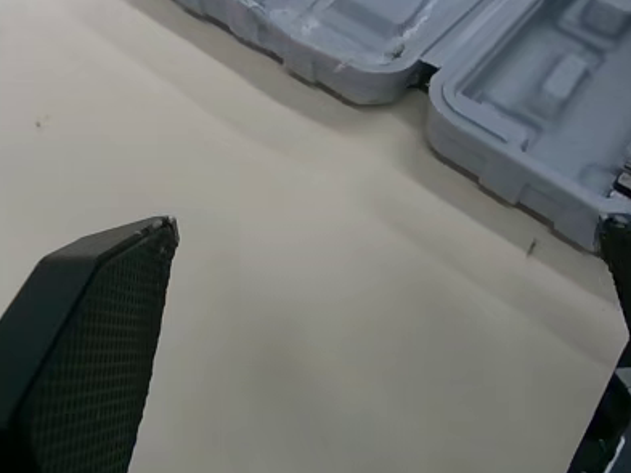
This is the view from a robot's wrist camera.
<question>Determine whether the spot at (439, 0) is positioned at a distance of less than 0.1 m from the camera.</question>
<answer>no</answer>
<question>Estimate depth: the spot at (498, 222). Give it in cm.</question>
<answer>about 18.6 cm</answer>
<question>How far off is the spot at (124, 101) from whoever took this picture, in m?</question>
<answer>about 0.203 m</answer>
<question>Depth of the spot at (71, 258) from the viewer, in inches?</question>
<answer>about 3.0 in</answer>
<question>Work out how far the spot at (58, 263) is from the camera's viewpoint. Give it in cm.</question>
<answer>about 7.6 cm</answer>
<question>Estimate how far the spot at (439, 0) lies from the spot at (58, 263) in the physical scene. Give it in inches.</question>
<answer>about 7.8 in</answer>
